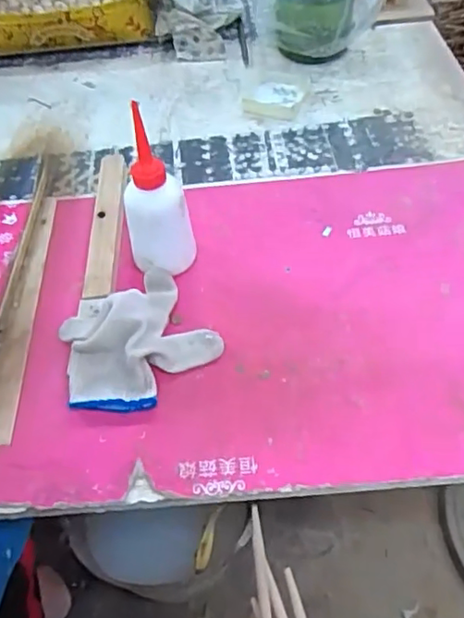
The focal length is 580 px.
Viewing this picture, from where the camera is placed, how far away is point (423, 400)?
18.66 inches

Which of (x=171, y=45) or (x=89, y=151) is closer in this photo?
(x=89, y=151)

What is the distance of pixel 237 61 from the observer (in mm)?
804

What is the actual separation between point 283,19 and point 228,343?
0.49 metres

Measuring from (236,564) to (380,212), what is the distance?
0.70 m

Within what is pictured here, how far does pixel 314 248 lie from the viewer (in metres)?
0.58

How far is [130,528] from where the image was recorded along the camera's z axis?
34.63 inches

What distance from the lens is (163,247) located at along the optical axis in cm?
52.9

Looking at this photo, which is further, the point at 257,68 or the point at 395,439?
the point at 257,68

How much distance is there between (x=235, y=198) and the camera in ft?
2.09

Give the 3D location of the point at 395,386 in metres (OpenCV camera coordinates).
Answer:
(0.134, 0.063, 0.485)

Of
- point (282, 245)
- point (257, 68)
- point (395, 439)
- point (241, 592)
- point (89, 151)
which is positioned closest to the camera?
point (395, 439)

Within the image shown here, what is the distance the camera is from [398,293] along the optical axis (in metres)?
0.54

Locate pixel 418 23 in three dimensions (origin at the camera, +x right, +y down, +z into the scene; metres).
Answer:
(0.275, -0.422, 0.834)

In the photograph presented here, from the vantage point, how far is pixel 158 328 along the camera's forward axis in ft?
1.66

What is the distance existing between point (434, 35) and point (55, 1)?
1.934 ft

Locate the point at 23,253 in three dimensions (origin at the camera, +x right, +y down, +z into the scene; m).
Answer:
(-0.222, -0.059, 0.608)

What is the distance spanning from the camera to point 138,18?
0.82 m

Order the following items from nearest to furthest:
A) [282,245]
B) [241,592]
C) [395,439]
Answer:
[395,439]
[282,245]
[241,592]

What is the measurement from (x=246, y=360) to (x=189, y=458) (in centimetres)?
9.6

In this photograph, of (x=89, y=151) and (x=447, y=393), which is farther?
(x=89, y=151)

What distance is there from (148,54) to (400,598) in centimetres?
94.7

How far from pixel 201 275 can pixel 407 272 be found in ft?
0.65
